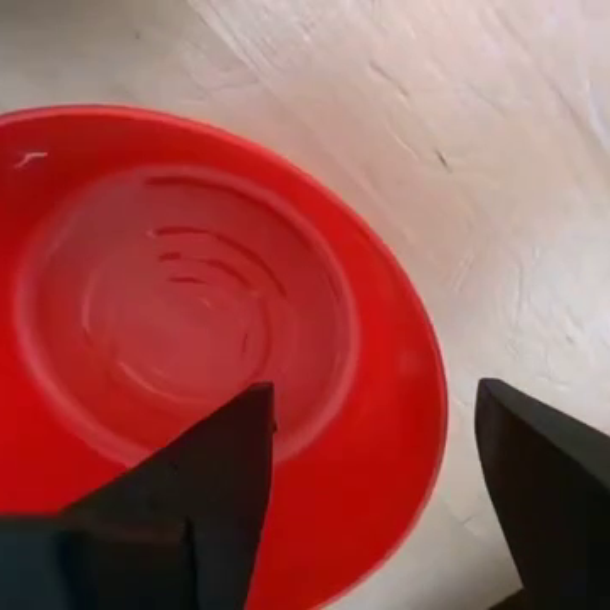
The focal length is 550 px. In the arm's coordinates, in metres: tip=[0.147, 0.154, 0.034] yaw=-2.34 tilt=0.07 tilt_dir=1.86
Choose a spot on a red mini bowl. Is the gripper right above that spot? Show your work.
Red mini bowl: at (112, 339)
Spot straight below the gripper: (363, 324)
Gap right in the picture ≈ -0.067 m
Gap up in the picture ≈ -0.007 m
Picture right, in the arm's axes = (cos(yaw), sin(yaw)) = (cos(-2.34), sin(-2.34)) = (-0.696, -0.718)
Picture up, in the arm's axes = (-sin(yaw), cos(yaw)) = (0.718, -0.696)
Move = gap right × picture right + gap up × picture up = -0.067 × (-0.696, -0.718) + (-0.007) × (0.718, -0.696) = (0.042, 0.053) m
New position = tip + move = (0.147, 0.154) + (0.042, 0.053) = (0.189, 0.207) m
Length of the move = √(0.042² + 0.053²) = 0.068 m
Lined up (within 0.02 m)? 0.068 ≥ 0.02, so no
